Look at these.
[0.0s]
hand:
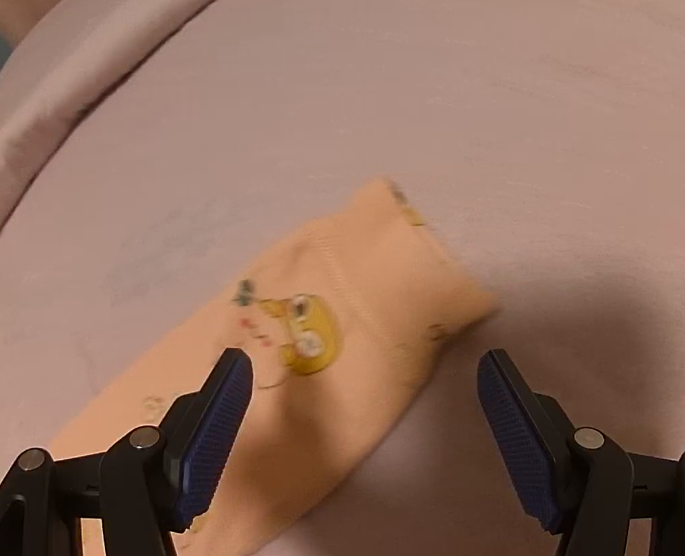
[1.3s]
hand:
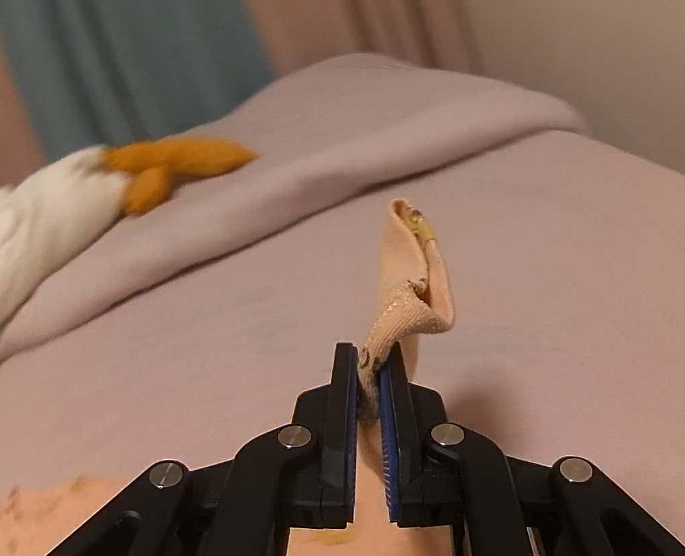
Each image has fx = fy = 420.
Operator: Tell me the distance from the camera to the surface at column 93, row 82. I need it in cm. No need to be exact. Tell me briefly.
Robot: The depth is 102 cm.
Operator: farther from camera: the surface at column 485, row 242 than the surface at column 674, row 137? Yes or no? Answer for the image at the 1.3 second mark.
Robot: No.
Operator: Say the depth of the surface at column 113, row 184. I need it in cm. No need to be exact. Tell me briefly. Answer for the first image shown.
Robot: Close to 29 cm.
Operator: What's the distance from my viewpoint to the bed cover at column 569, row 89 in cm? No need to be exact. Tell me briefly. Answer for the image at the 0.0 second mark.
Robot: Maybe 16 cm.
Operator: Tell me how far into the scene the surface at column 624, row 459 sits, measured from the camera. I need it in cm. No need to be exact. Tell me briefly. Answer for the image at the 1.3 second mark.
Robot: 18 cm, roughly.
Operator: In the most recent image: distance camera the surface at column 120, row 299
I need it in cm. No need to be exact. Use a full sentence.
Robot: The camera is 58 cm from the surface at column 120, row 299.
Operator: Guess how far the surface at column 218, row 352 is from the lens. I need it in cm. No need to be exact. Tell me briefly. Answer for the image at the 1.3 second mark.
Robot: Estimated at 41 cm.
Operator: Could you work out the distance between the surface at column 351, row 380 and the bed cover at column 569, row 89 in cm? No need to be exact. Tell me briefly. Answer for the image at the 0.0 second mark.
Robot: Somewhere around 16 cm.
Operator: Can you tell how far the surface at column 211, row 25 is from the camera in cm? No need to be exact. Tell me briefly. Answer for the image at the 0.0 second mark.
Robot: About 37 cm from the camera.
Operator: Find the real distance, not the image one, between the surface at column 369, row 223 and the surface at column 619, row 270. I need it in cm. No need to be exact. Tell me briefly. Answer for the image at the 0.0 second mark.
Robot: Around 10 cm.
